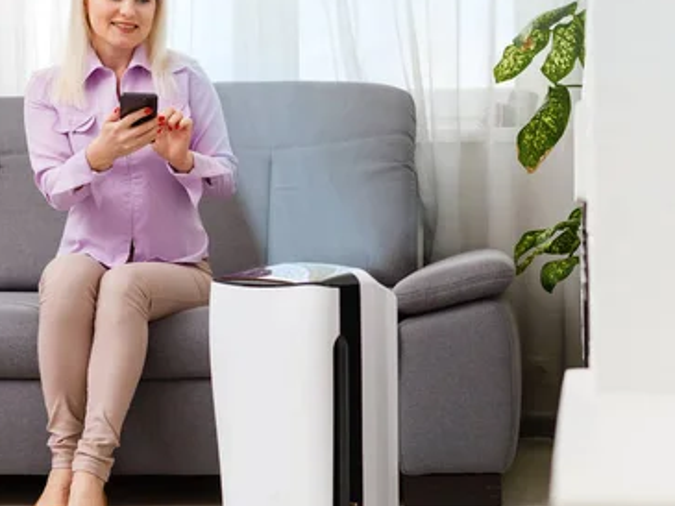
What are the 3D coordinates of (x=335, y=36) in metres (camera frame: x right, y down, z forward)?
(0.00, -0.57, 3.47)

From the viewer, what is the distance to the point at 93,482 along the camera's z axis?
2.48 m

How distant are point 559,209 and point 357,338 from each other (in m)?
1.54

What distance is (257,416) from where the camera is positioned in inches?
82.5

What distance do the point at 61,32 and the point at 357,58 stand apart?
806 mm

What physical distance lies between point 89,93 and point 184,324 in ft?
1.94

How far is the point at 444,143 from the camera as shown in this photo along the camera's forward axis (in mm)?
3445

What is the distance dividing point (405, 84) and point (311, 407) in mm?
1581

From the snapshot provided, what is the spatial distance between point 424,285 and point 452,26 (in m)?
1.04

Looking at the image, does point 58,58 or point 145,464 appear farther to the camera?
point 58,58

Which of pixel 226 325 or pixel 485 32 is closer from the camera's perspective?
pixel 226 325

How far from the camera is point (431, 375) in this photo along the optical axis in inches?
104

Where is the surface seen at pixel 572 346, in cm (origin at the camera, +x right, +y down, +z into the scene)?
(61, 24, 337)

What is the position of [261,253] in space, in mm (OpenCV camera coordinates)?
(-185, 2, 3220)

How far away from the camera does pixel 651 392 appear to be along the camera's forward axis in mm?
1169

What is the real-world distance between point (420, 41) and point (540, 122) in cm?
56

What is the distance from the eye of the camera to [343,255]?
3.13m

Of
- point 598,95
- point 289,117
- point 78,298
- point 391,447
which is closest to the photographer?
point 598,95

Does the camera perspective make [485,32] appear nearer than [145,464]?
No

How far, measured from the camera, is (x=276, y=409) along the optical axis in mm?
2068

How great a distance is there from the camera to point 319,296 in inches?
79.6

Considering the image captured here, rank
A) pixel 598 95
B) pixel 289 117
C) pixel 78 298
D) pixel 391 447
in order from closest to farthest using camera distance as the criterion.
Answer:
pixel 598 95, pixel 391 447, pixel 78 298, pixel 289 117

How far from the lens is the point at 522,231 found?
11.3ft
